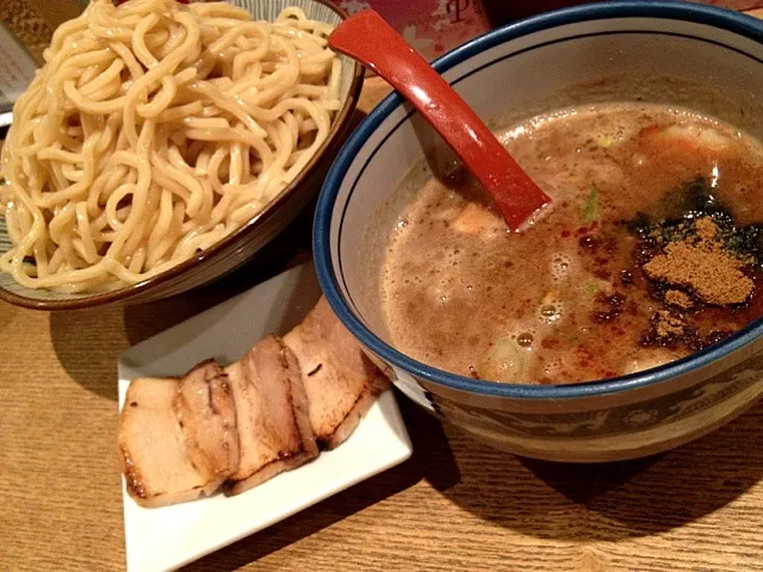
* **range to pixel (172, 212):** 18 inches.
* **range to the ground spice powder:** 13 inches.
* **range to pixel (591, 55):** 15 inches.
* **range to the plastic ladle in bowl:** 14 inches.
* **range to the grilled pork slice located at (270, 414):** 15 inches.
